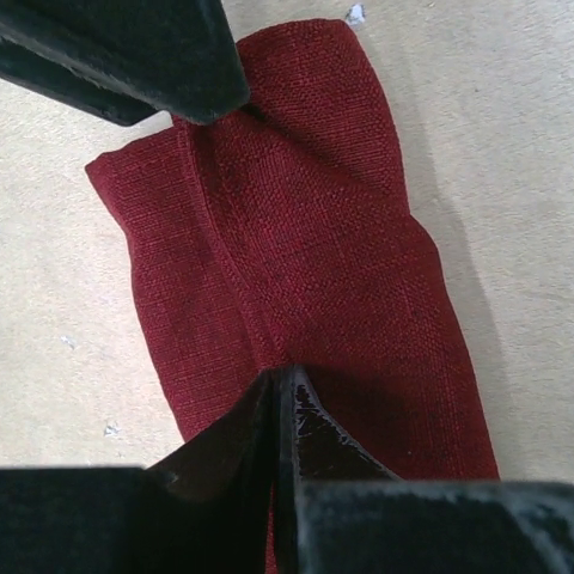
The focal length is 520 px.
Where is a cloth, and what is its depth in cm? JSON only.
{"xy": [289, 274], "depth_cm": 13.9}
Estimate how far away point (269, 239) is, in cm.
13.9
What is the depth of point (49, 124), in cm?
18.6
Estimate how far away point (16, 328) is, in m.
0.20
